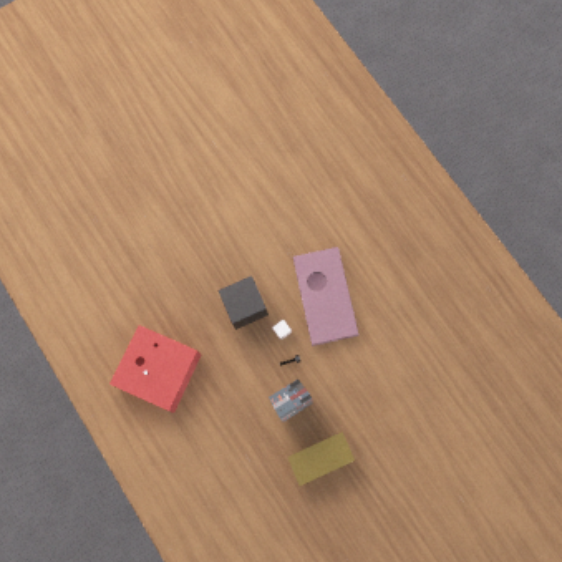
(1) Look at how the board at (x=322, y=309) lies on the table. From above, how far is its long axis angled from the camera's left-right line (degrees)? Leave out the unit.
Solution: 78
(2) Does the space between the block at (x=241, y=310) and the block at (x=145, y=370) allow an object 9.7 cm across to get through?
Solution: no
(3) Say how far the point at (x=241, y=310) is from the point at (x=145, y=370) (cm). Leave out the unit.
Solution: 14.5
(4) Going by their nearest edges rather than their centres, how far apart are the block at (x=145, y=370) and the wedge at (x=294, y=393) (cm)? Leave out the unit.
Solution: 10.6
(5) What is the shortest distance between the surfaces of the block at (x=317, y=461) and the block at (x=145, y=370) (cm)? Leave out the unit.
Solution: 16.2
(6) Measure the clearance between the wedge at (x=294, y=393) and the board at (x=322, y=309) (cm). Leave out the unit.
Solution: 4.7
